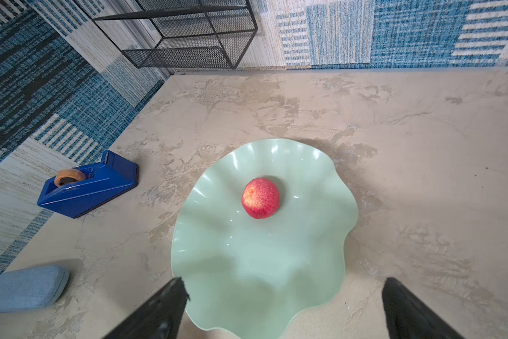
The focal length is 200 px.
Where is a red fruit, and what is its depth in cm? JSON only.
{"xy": [260, 198], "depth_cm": 27.2}
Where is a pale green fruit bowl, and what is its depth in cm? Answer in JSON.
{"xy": [258, 270], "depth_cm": 26.6}
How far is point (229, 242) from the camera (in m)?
0.295
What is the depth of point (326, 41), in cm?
43.5
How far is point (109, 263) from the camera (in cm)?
34.4
